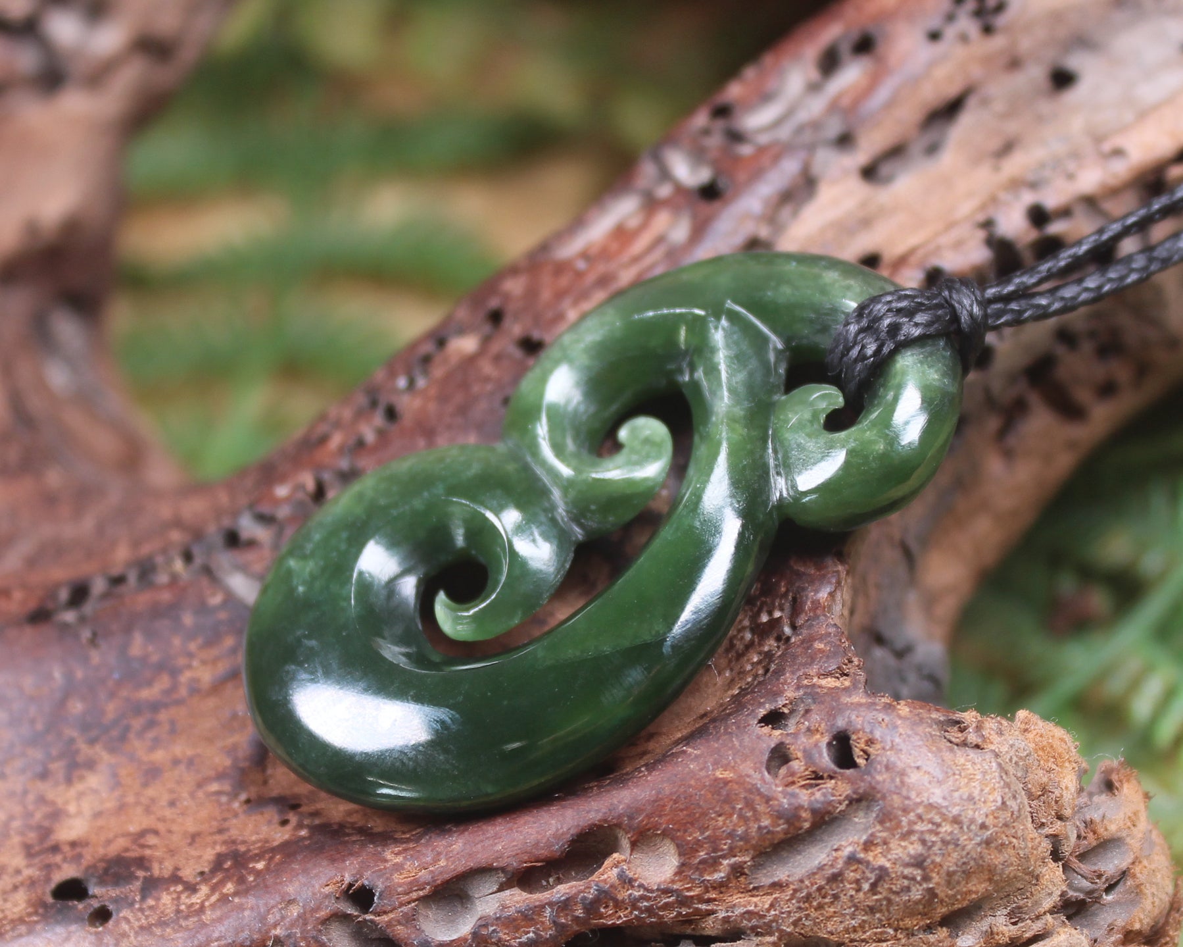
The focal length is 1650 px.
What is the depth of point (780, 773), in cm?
9.0
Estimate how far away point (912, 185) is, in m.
0.112
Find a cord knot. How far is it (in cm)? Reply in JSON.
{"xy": [906, 328], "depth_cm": 9.5}
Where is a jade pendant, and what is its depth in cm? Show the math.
Location: (571, 496)
Edges: (275, 751), (890, 289)
Apparent span = √((890 - 275)² + (751 - 289)²) = 769 px
Real span ≈ 4.4 cm
Depth = focal length × real span / apparent span = 1650 × 4.4 / 769 = 9.4 cm
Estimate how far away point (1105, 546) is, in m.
0.134
